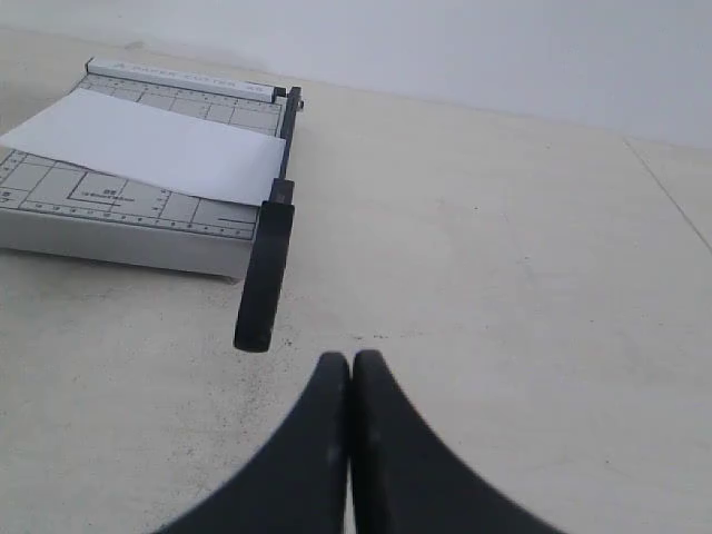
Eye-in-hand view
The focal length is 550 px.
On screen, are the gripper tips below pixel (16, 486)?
no

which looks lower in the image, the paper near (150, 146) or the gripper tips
the gripper tips

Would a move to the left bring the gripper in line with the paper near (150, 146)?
yes

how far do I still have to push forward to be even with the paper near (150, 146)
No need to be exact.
31 cm

